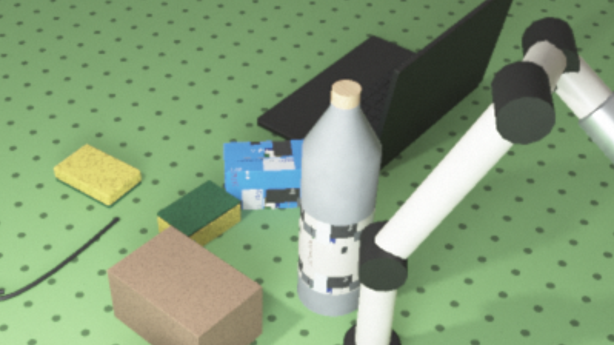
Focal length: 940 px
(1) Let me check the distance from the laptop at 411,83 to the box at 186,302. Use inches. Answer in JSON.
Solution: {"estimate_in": 17.5}
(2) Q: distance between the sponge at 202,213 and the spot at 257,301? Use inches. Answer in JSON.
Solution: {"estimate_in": 7.9}
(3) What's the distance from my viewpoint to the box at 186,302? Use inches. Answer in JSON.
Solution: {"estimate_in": 41.9}
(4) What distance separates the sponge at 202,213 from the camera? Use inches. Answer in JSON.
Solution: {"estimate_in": 49.2}
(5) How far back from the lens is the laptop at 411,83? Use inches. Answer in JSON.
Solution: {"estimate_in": 50.7}
